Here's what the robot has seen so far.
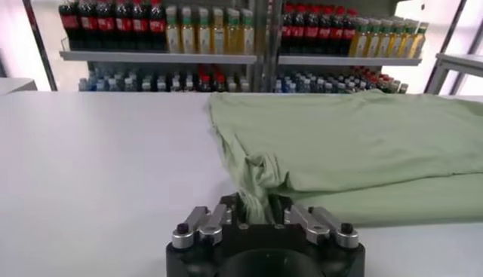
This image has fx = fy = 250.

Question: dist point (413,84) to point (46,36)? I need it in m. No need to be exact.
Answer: 2.6

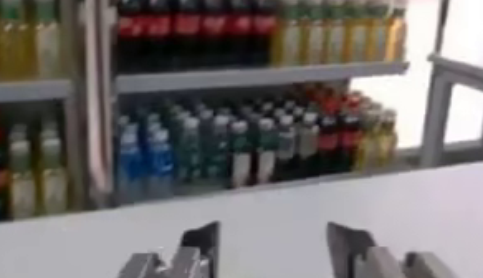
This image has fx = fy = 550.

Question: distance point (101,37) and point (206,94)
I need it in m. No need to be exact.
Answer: 0.5

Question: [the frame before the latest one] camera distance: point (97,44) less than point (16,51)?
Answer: Yes.

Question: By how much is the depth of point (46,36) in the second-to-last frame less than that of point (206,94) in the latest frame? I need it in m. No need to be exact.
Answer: 0.4

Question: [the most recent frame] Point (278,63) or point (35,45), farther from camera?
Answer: point (278,63)

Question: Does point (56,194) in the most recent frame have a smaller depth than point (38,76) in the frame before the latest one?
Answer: Yes.

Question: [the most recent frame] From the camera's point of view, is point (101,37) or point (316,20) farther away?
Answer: point (316,20)

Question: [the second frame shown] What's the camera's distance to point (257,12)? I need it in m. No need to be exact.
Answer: 1.4

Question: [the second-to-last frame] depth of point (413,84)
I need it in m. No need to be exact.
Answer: 2.1

